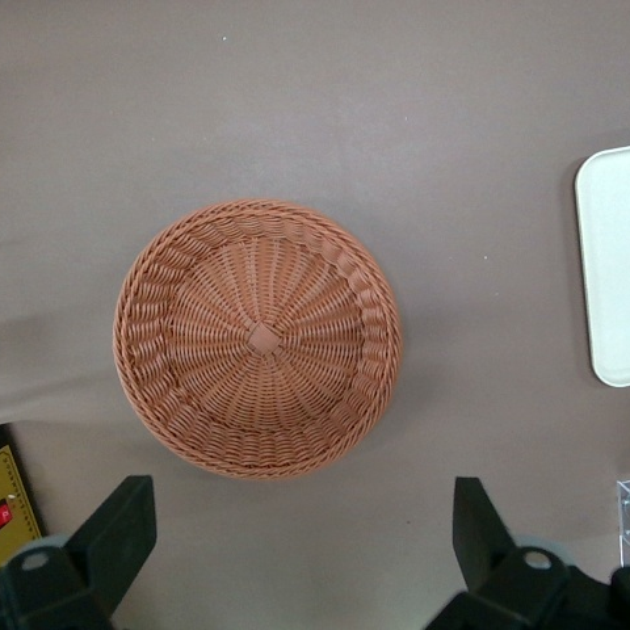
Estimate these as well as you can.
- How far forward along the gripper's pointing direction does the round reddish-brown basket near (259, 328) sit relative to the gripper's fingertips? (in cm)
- 39.5 cm.
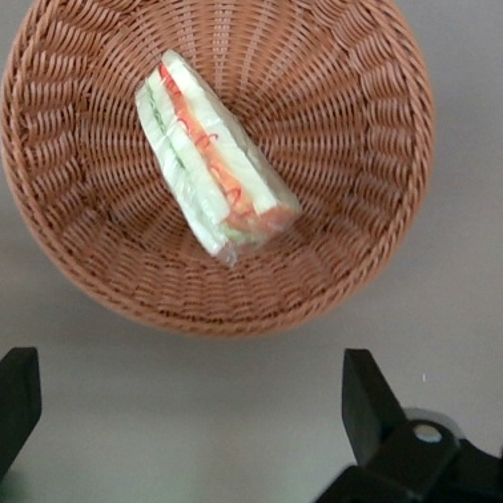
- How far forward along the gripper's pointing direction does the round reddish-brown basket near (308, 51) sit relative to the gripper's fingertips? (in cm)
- 22.4 cm.
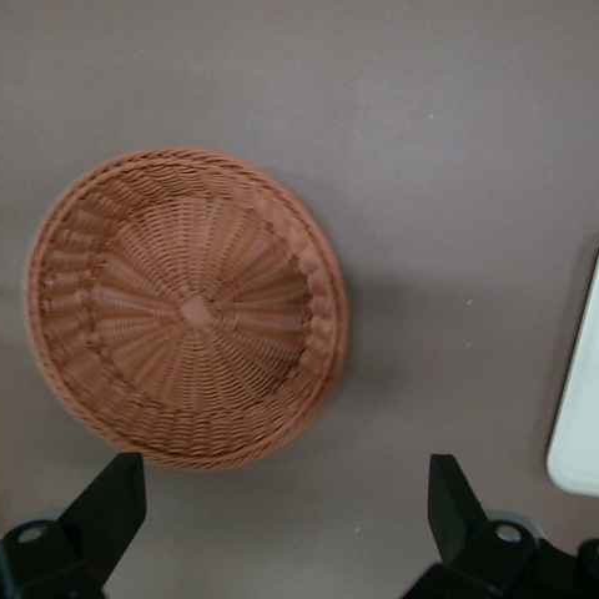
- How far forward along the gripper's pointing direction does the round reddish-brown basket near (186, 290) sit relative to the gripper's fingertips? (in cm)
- 30.8 cm.
